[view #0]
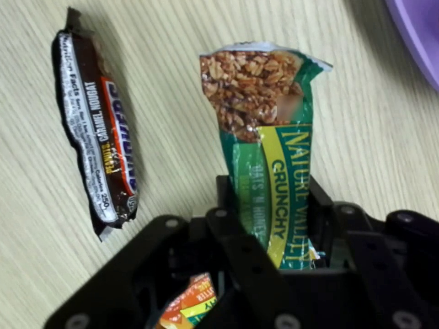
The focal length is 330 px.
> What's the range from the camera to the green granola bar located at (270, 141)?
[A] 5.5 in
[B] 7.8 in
[A]
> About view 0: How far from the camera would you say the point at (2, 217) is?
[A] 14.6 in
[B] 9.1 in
[B]
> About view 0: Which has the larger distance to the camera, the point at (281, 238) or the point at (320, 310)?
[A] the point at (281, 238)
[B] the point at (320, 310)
[A]
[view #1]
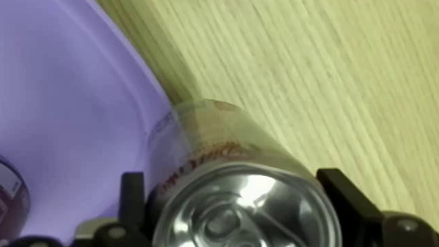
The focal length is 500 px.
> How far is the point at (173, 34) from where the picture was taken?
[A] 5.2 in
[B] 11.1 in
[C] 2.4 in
[B]
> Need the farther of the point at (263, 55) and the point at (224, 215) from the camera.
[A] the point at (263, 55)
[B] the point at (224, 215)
[A]
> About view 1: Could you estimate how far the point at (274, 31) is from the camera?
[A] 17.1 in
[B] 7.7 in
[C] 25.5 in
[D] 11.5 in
[D]
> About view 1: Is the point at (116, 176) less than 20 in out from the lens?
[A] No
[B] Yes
[B]
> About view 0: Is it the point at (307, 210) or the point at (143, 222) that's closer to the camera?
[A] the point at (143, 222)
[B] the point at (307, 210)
[B]
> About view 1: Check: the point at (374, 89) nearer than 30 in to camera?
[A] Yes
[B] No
[A]
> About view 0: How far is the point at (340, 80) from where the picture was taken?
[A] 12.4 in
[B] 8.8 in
[B]
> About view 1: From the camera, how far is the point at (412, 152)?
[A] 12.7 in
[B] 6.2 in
[A]
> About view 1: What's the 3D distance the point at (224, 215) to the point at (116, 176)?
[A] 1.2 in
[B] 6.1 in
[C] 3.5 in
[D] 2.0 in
[B]
